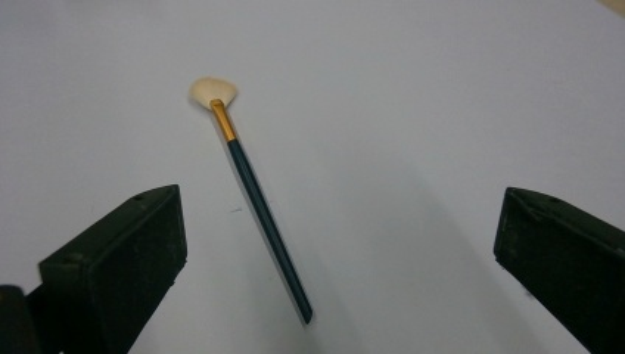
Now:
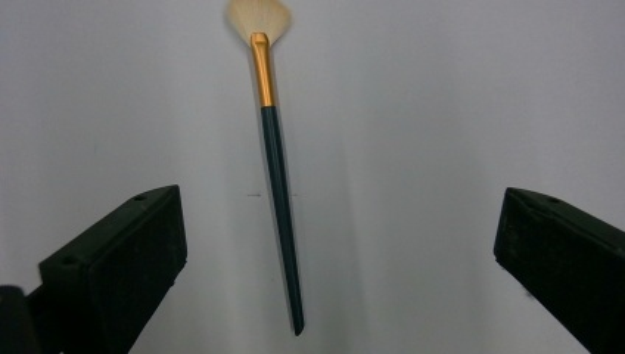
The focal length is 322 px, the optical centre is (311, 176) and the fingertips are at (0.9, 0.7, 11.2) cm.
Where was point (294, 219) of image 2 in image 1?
[276, 221]
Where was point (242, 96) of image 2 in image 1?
[210, 142]
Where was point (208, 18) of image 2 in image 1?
[176, 101]
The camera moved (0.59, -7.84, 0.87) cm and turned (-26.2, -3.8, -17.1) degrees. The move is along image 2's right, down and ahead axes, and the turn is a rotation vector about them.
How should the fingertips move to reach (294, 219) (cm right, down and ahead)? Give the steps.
In image 1: (276, 221)
Lens distortion: small
Without the rotation = (276, 221) rotated by (26.2, 3.8, 17.1) degrees = (307, 62)
Shift in y = 62 − 219 = -157 px
Pixels from centre = 62 − 176 = -114 px
Depth = (focal length × move down − pixels from centre × move ahead) / shift = (322 × (-7.84) − (-114) × 0.87) / (-157) = (-2524.48 − (-99.18)) / (-157) = -2425.3 / (-157) = 15.4 cm
Right of the camera = (x − centre x) × depth / focal length = (294 − 311) × 15.4 / 322 = -0.8 cm
Down from the camera = (y − centre y) × depth / focal length = (219 − 176) × 15.4 / 322 = 2.1 cm
From the fingertips = (right, down, depth) − fingertips = (-0.8, 2.1, 15.4) − (0.9, 0.7, 11.2) = (-1.7, 1.4, 4.2) cm
Is that point where the fingertips would close? no
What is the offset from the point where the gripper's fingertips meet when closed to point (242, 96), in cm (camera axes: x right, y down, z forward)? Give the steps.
In image 1: (210, 142)
Lens distortion: small
Without the rotation = (210, 142) rotated by (26.2, 3.8, 17.1) degrees = (257, -55)
Shift in y = -55 − 96 = -151 px
Pixels from centre = -55 − 176 = -231 px
Depth = (focal length × move down − pixels from centre × move ahead) / shift = (322 × (-7.84) − (-231) × 0.87) / (-151) = (-2524.48 − (-200.97)) / (-151) = -2323.51 / (-151) = 15.4 cm
Right of the camera = (x − centre x) × depth / focal length = (242 − 311) × 15.4 / 322 = -3.3 cm
Down from the camera = (y − centre y) × depth / focal length = (96 − 176) × 15.4 / 322 = -3.8 cm
From the fingertips = (right, down, depth) − fingertips = (-3.3, -3.8, 15.4) − (0.9, 0.7, 11.2) = (-4.2, -4.5, 4.2) cm
Is that point where the fingertips would close? no
